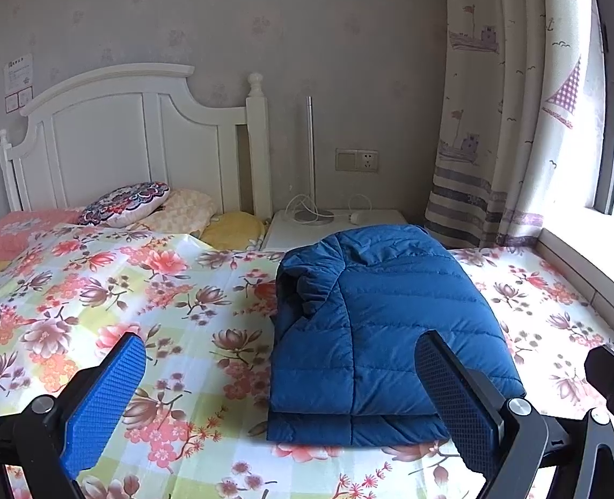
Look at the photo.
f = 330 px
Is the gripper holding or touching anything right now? No, the gripper's jaws are open and not holding anything.
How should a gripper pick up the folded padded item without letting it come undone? Support it from underneath, lift slowly
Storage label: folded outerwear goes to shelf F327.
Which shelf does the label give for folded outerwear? Shelf F327
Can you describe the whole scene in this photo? A bedroom is seen from behind an open two-jaw gripper, with a folded blue quilted item lying on a floral bedspread. Behind it are a white headboard, some pillows and a white bedside surface with a thin upright pole and a cable. Curtains with sailboats hang by a bright window on the right.
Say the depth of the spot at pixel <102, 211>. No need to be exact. 97 cm
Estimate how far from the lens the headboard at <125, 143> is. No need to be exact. 121 cm
